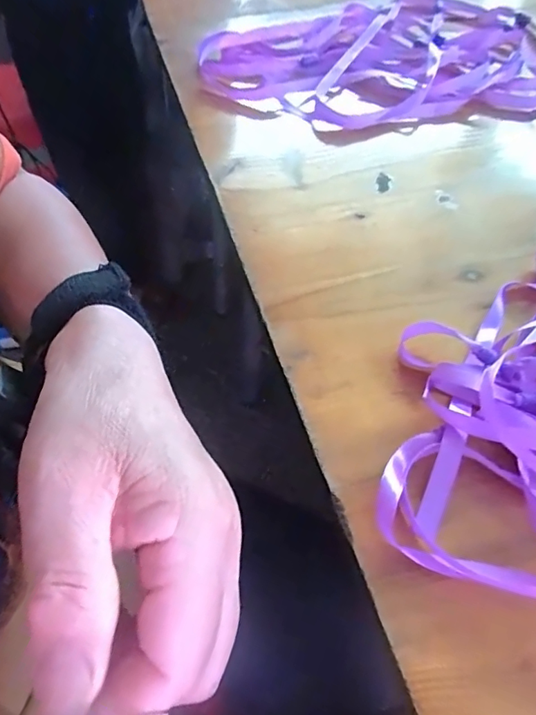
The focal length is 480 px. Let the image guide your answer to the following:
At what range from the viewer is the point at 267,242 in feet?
1.10

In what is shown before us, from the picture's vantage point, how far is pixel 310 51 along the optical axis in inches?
18.92

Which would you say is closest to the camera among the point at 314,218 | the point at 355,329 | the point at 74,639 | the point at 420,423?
the point at 74,639

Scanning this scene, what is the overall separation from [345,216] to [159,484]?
27.2cm

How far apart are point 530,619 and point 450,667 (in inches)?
1.52

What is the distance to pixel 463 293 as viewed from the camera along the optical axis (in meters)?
0.32

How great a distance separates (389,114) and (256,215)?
0.15 meters

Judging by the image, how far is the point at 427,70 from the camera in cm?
44.6

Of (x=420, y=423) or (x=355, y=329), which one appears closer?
(x=420, y=423)

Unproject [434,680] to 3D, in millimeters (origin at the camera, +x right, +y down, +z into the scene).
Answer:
(63, 125, 186)

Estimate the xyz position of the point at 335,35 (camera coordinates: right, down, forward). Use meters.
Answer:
(0.059, -0.302, 0.502)

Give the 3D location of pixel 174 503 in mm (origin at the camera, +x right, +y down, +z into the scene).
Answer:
(-25, 40, 125)

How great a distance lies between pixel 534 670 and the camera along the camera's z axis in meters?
0.19

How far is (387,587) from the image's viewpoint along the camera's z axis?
20.4cm

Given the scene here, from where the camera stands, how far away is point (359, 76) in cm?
46.1

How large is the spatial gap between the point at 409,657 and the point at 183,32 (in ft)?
1.94

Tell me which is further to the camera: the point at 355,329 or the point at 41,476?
the point at 355,329

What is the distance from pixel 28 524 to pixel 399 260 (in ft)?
0.94

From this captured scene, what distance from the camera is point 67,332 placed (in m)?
0.17

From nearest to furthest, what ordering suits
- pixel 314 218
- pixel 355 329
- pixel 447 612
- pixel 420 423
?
pixel 447 612
pixel 420 423
pixel 355 329
pixel 314 218

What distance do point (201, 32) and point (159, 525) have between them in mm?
560

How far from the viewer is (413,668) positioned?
7.37 inches

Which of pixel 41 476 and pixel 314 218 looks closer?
pixel 41 476
